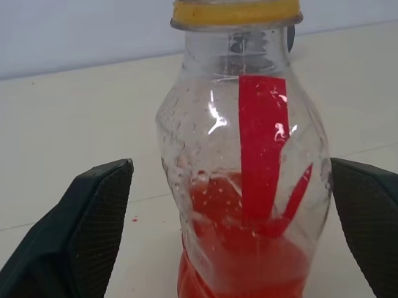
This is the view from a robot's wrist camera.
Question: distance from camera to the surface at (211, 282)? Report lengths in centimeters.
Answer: Roughly 10 centimeters.

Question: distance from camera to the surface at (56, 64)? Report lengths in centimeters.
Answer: Somewhere near 49 centimeters.

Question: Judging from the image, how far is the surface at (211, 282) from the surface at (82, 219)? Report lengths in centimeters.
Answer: Looks like 6 centimeters.

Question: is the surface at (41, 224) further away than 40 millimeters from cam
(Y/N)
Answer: Y.

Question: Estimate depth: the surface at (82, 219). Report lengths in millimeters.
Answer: Estimated at 65 millimeters.

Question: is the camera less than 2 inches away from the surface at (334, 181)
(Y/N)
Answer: N.

